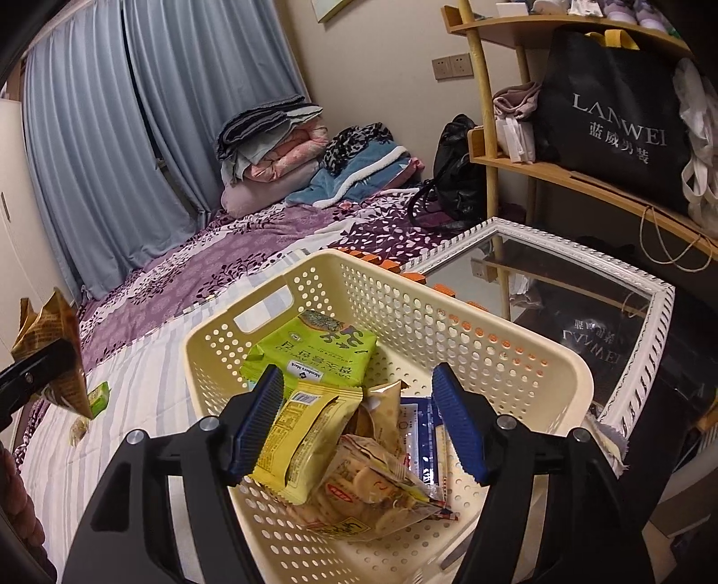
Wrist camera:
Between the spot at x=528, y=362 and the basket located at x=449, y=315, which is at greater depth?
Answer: basket located at x=449, y=315
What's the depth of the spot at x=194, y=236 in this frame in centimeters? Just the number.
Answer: 131.2
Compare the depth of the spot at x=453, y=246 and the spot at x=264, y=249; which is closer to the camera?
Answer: spot at x=453, y=246
